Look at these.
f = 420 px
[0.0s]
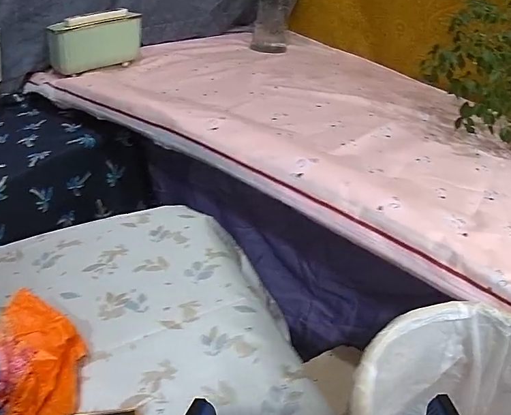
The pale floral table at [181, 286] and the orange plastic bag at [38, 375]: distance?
15.1 cm.
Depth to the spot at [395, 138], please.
62.2 cm.
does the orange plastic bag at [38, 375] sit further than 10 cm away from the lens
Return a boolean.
True
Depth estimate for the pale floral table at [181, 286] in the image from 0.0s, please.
36.8 cm.
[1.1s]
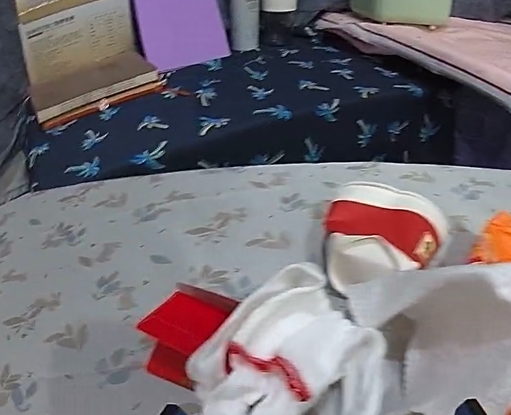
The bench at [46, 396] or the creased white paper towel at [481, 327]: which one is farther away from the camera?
The bench.
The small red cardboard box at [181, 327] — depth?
20.9 cm.
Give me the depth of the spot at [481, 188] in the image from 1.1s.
36.4 cm.
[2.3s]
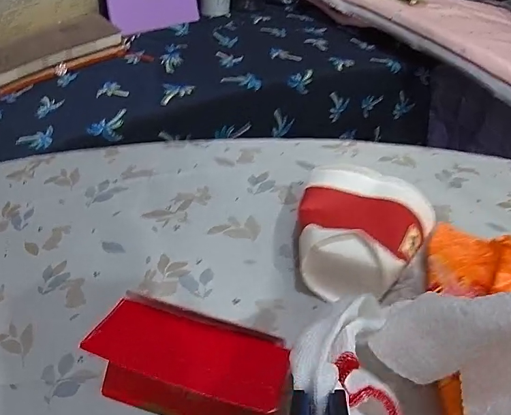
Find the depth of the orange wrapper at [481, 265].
24.5 cm.
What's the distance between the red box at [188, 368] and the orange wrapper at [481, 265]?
19.7 cm.
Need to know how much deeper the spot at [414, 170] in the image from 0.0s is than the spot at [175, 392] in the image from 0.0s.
26.1 cm.
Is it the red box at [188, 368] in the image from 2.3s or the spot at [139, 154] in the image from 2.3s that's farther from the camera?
The spot at [139, 154] in the image from 2.3s.
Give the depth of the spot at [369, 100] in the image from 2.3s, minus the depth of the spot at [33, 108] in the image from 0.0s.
-18.3 cm.
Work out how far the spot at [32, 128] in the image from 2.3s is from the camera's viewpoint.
44.2 cm.
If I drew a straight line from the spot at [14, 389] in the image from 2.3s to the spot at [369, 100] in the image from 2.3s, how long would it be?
63.6 cm.
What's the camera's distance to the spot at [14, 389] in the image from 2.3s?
19.0 cm.
